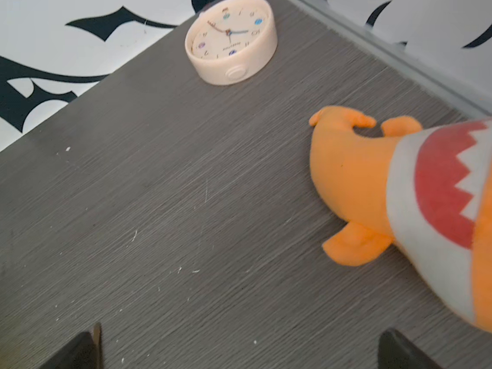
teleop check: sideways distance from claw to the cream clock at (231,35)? It comes to 2.4 cm to the left.
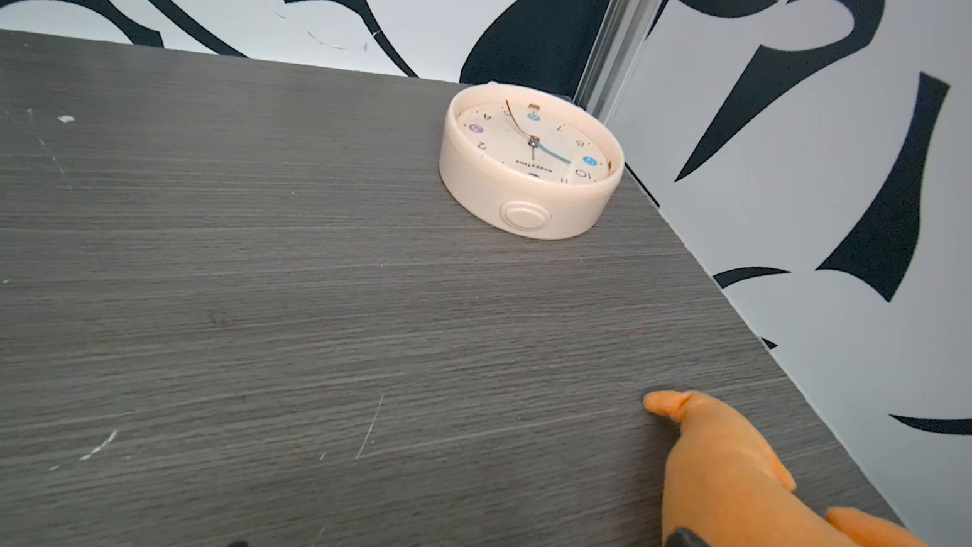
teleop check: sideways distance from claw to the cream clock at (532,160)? It comes to 3.4 cm to the right.
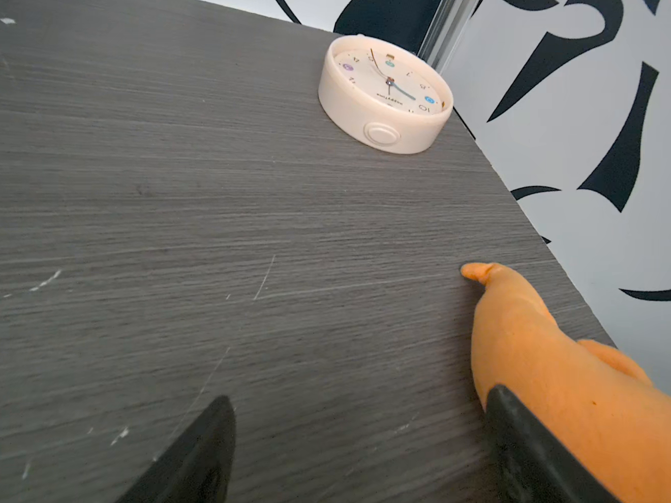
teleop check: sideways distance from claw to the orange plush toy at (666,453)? It comes to 9.6 cm to the right.
